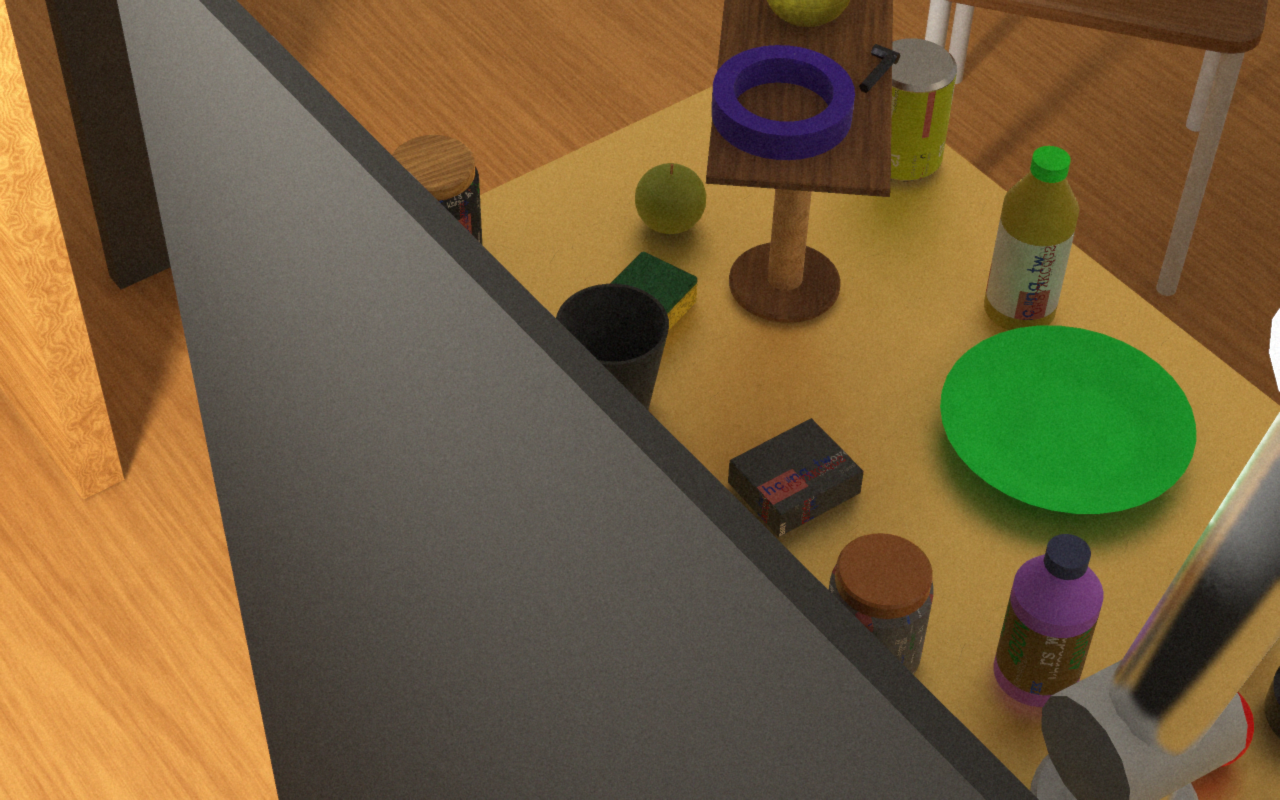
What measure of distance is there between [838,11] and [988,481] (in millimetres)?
388

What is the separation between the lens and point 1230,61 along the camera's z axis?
105.55 inches

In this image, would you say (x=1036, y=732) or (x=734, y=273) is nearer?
(x=1036, y=732)

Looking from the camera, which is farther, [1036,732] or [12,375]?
[12,375]

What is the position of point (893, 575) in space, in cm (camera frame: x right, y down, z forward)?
(17.7, 12.2, 145.8)

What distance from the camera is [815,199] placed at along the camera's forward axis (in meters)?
1.872

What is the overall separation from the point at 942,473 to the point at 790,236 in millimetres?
239

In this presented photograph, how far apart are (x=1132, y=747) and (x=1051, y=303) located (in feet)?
1.783

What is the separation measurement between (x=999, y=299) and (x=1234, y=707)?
1.696 ft

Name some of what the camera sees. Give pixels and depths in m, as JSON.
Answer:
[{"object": "bottle", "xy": [1048, 622], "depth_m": 1.435}]

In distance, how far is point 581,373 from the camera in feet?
3.760

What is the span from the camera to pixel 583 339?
1.684m

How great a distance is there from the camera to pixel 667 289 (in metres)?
1.748

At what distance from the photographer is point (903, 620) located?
1.453 m

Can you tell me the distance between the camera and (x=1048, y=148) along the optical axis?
1.669 meters

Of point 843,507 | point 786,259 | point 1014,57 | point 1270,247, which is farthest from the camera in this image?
point 1014,57

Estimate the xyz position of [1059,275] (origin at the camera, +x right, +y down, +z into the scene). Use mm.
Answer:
(346, -103, 1726)

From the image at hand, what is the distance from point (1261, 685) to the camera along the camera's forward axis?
1523 mm
